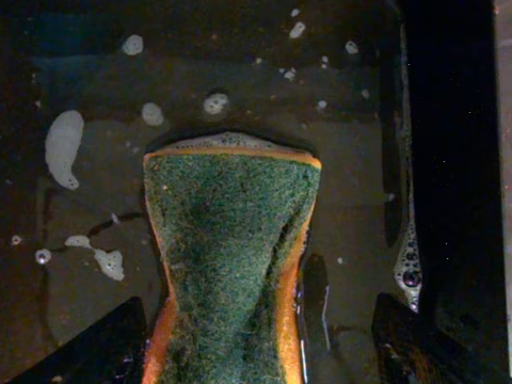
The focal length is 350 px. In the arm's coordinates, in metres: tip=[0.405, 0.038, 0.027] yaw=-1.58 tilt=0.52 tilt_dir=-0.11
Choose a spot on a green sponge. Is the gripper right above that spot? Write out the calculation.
Green sponge: pixel (229, 245)
Going straight down, the gripper lands at: (258, 310)
Offset right in the picture: about -0.008 m
Offset up in the picture: about 0.019 m
Picture right, in the arm's axes = (cos(yaw), sin(yaw)) = (cos(-1.58), sin(-1.58)) = (-0.009, -1.000)
Picture up, in the arm's axes = (-sin(yaw), cos(yaw)) = (1.000, -0.009)
Move = offset right * picture right + offset up * picture up = -0.008 * (-0.009, -1.000) + 0.019 * (1.000, -0.009) = (0.019, 0.008) m
Target = tip + move = (0.405, 0.038) + (0.019, 0.008) = (0.424, 0.046) m
Distance to move = sqrt(0.019^2 + 0.008^2) = 0.021 m
Lined up (within 0.02 m)? 0.021 >= 0.02, so no
